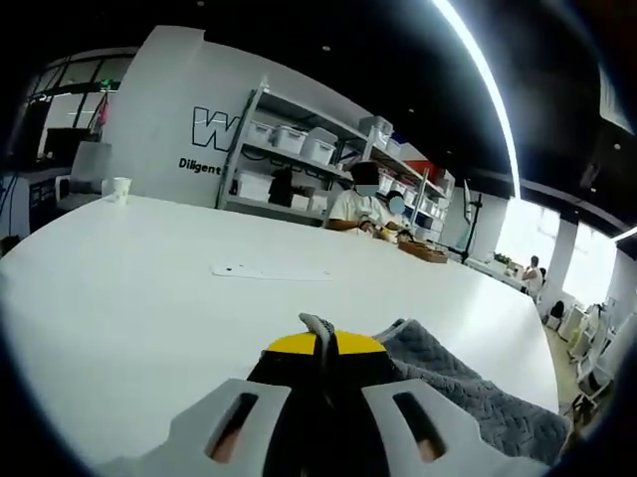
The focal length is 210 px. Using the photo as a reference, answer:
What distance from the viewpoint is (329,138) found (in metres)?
2.165

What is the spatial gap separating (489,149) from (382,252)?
12.026ft

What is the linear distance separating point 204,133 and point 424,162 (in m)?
4.161

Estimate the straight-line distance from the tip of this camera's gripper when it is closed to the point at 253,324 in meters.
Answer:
0.142

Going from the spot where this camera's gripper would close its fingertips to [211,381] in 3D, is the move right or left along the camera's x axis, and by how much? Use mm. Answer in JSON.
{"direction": "left", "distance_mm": 91}

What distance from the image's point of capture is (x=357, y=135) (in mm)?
2360

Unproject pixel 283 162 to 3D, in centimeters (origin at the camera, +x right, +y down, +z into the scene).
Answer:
(-50.7, -98.7, 254.8)

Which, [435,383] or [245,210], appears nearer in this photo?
[435,383]

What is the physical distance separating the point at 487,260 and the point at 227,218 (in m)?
3.471

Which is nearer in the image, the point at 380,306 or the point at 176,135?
the point at 380,306

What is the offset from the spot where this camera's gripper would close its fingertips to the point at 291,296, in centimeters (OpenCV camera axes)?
(-4.8, 4.2, 20.4)

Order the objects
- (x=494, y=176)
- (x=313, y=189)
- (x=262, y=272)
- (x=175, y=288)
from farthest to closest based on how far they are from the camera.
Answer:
(x=494, y=176)
(x=313, y=189)
(x=262, y=272)
(x=175, y=288)

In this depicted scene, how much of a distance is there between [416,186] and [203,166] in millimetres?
3560

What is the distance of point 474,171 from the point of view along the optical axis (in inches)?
148.60

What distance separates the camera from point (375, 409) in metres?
0.048

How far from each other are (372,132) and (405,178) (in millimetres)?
1556

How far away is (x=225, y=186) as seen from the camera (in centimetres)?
178.7

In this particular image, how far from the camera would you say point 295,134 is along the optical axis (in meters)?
1.916

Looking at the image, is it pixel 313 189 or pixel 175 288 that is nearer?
pixel 175 288

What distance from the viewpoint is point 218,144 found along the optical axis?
2.072 m

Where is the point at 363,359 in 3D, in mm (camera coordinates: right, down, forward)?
(18, 52, 80)

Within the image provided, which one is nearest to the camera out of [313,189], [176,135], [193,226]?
[193,226]

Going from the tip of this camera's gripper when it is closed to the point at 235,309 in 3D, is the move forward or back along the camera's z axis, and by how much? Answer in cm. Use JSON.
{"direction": "forward", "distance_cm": 12.0}

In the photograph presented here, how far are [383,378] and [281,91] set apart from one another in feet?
9.705

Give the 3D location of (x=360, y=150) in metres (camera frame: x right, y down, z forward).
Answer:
(0.571, -1.334, 2.933)

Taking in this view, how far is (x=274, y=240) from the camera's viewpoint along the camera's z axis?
62.1 centimetres

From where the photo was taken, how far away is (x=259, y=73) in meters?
1.958
